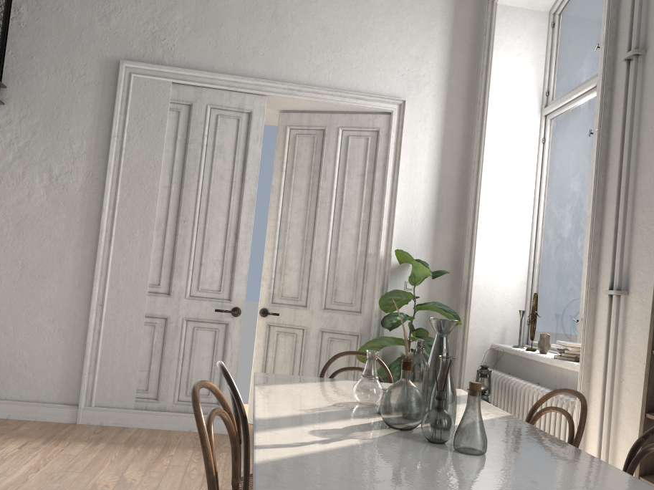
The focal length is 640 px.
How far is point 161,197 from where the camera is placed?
526 cm

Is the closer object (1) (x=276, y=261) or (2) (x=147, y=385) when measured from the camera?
(2) (x=147, y=385)

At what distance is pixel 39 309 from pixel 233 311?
152 centimetres

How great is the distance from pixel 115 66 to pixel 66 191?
43.0 inches

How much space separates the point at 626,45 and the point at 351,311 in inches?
119

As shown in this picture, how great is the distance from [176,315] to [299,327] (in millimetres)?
1050

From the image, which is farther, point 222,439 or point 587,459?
point 222,439

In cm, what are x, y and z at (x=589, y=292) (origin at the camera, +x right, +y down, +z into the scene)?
(134, 24, 321)

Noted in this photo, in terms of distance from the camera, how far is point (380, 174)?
5.47 metres

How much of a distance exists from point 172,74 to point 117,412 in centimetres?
277

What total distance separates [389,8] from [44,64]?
2.90 meters

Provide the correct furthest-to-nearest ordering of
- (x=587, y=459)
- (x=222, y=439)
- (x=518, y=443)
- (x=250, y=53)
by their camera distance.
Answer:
1. (x=250, y=53)
2. (x=222, y=439)
3. (x=518, y=443)
4. (x=587, y=459)

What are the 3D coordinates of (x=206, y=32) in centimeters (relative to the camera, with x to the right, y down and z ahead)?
(-100, -177, 535)

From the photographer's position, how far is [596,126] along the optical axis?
14.2 feet

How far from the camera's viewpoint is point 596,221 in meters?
3.24

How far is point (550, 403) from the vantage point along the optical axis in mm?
3770

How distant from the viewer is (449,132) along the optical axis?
5.53 metres

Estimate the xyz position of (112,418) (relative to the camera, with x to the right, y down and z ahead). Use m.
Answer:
(-1.70, 1.38, 5.04)

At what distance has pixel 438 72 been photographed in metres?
5.55

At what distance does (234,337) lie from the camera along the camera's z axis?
17.2ft

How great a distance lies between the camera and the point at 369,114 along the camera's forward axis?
555cm

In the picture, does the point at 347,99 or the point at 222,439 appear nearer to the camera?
the point at 222,439

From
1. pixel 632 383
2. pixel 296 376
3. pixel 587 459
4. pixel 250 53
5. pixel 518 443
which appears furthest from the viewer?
pixel 250 53
